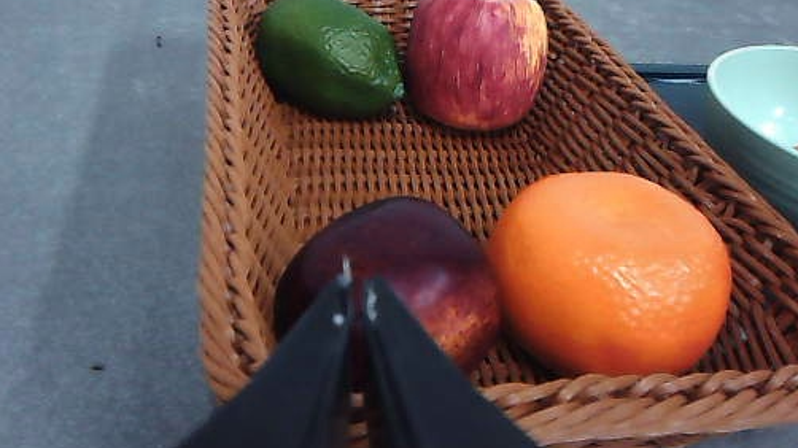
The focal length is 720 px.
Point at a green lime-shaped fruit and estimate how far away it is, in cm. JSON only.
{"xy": [329, 53], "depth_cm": 34.8}
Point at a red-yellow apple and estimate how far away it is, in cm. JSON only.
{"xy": [479, 57], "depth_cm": 33.8}
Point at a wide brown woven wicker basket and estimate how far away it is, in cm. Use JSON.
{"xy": [234, 224], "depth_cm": 21.8}
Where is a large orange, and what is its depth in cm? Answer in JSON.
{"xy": [612, 272], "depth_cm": 21.6}
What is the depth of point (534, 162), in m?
0.36
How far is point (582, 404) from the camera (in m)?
0.18
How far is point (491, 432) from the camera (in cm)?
7.9
